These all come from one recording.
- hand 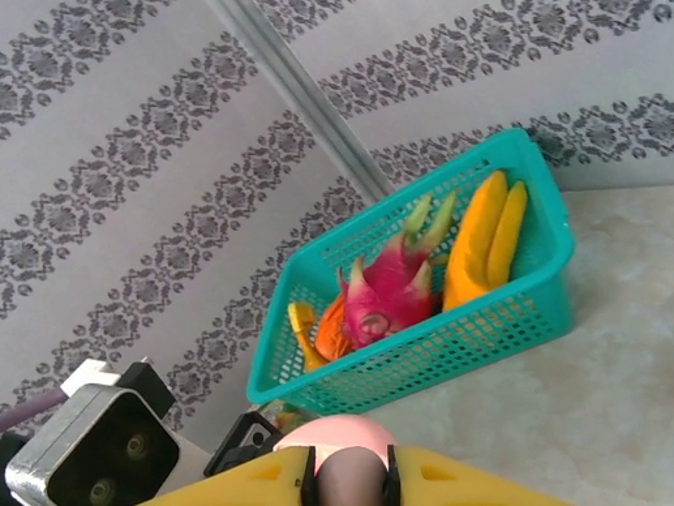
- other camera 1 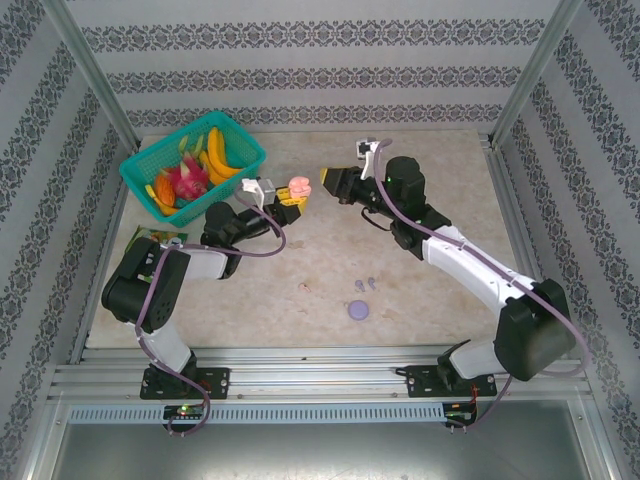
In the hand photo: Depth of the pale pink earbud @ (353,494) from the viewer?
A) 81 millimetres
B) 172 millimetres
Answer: A
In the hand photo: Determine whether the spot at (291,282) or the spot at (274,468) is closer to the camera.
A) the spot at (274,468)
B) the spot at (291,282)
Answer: A
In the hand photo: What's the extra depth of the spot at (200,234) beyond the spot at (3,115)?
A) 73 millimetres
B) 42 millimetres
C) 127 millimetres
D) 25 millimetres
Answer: C
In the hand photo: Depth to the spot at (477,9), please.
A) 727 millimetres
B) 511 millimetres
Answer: B
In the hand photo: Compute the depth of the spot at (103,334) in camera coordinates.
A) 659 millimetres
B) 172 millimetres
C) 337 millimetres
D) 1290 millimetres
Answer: A
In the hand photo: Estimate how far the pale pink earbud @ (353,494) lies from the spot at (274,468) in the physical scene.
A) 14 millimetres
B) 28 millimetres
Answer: A
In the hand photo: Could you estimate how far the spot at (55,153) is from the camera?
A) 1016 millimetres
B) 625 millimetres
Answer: B
